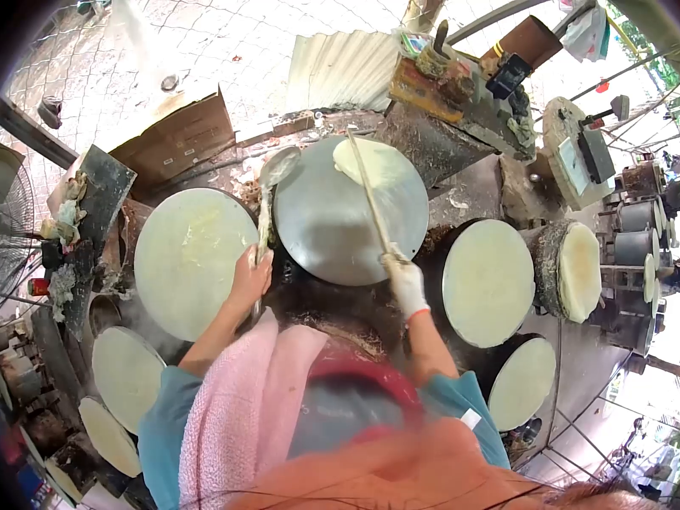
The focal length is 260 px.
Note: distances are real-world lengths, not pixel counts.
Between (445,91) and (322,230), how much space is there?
1.585 ft

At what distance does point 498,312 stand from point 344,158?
24.40 inches

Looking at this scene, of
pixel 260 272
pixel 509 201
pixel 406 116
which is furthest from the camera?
pixel 509 201

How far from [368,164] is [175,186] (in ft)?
4.012

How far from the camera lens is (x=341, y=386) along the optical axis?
265mm

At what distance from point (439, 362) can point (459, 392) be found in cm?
8.7

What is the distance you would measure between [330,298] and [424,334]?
903mm

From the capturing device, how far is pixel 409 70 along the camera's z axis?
542 millimetres

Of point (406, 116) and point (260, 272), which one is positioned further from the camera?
point (406, 116)

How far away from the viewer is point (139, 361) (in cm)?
52.1

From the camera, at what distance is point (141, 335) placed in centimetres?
53.3

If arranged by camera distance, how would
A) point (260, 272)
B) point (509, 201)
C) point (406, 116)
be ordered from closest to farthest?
point (260, 272), point (406, 116), point (509, 201)

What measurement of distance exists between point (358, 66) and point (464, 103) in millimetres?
505

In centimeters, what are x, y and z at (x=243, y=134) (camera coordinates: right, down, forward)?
(-54.7, -67.9, 129.3)

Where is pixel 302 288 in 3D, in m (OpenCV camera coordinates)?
(-0.194, 0.170, 1.329)

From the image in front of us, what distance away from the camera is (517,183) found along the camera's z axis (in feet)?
4.406

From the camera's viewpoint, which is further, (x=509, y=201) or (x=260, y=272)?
(x=509, y=201)

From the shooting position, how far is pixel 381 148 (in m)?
0.634

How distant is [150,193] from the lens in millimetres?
1212

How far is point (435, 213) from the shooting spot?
1449 mm

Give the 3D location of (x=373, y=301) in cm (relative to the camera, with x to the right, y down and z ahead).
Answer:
(18.0, 25.2, 140.1)

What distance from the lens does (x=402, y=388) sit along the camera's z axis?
0.315 m
